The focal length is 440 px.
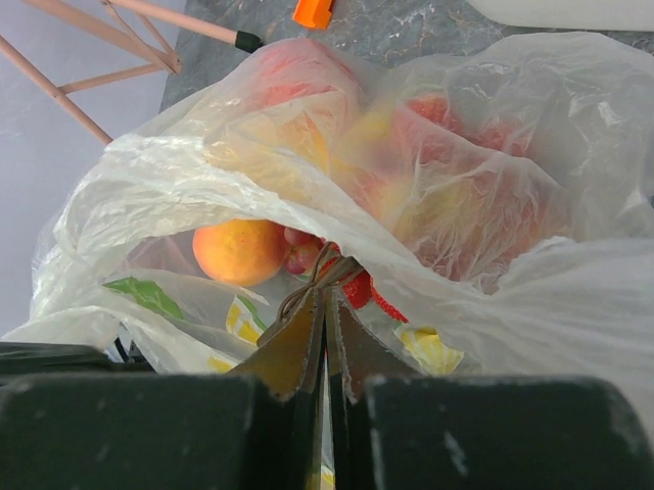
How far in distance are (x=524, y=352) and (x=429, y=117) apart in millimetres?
135

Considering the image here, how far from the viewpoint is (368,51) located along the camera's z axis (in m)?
0.354

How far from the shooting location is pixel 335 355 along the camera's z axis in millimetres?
90

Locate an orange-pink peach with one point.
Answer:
(240, 251)

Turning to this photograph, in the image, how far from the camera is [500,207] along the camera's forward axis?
21.9 cm

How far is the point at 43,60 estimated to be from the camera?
628 mm

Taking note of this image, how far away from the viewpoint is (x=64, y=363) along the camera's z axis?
0.112 metres

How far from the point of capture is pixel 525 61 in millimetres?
233

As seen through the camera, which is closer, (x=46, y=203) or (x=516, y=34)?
(x=516, y=34)

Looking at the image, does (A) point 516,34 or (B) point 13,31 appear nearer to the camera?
(A) point 516,34

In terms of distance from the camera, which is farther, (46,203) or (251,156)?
(46,203)

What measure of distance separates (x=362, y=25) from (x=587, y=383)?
385 millimetres

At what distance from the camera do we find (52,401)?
3.3 centimetres

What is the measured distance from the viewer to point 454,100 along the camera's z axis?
0.245 meters

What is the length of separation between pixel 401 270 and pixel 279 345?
0.077 metres

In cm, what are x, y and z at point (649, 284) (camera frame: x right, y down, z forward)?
(13.8, 1.7, 18.7)

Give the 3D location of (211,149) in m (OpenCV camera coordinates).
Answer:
(-0.047, -0.039, 0.180)

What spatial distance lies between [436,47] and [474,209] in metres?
0.146
